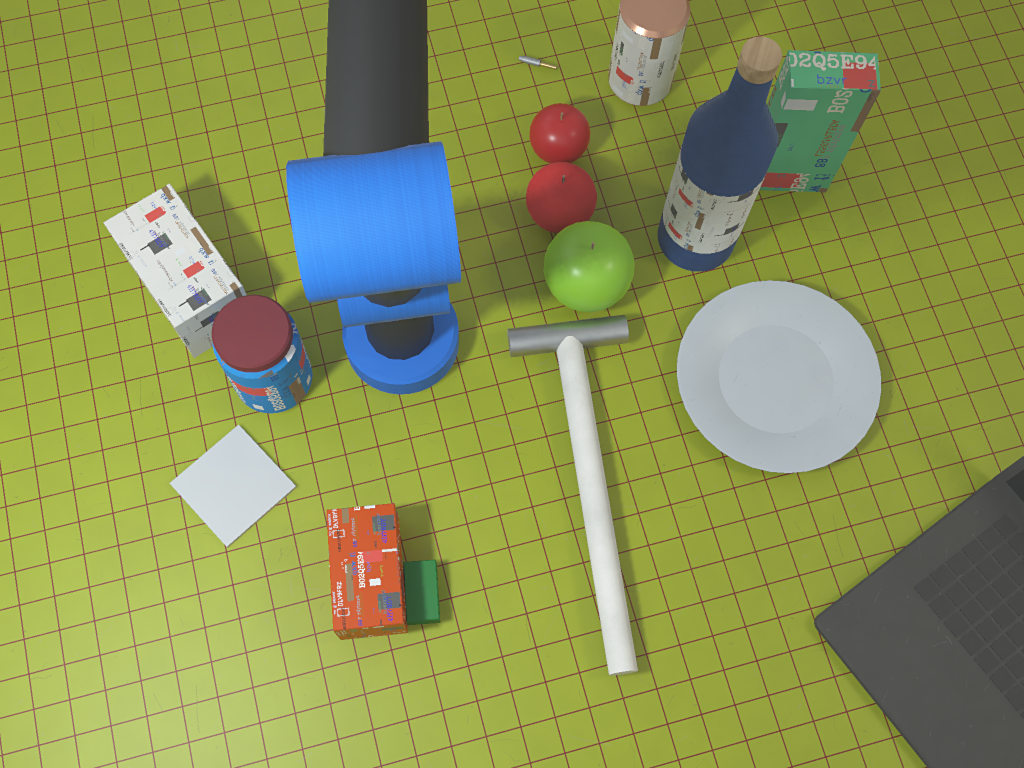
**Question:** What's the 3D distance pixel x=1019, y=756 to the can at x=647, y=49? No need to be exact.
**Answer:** About 70 cm

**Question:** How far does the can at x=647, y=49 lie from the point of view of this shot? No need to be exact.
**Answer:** About 114 cm

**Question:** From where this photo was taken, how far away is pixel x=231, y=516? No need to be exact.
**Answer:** About 108 cm

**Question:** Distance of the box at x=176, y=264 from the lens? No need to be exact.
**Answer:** About 109 cm

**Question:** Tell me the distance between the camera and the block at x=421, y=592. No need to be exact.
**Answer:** About 105 cm

